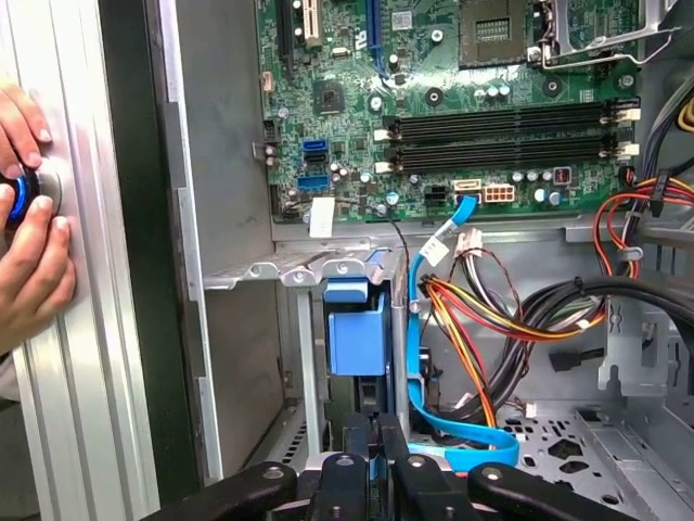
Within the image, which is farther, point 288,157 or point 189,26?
point 288,157

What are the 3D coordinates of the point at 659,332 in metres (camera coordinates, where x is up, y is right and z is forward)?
(-0.039, 0.182, 0.247)

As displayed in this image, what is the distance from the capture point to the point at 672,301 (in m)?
0.215

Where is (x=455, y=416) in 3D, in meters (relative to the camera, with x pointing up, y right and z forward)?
(-0.092, 0.067, 0.261)

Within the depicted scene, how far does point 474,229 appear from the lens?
0.300 meters

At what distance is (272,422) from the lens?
309mm

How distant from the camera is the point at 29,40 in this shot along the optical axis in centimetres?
35.0

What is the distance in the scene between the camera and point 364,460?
0.117 metres

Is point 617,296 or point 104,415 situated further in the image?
point 104,415

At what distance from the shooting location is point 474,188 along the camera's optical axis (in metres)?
0.287

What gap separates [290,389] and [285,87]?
0.766 ft

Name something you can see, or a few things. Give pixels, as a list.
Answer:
- light-blue ribbon cable (491, 436)

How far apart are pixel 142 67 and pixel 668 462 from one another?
34.0 centimetres

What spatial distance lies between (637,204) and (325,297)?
221mm

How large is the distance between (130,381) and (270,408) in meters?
0.162

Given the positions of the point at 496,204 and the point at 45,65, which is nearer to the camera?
the point at 496,204

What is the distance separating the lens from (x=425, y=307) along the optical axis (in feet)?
1.039

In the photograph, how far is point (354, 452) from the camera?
0.416ft
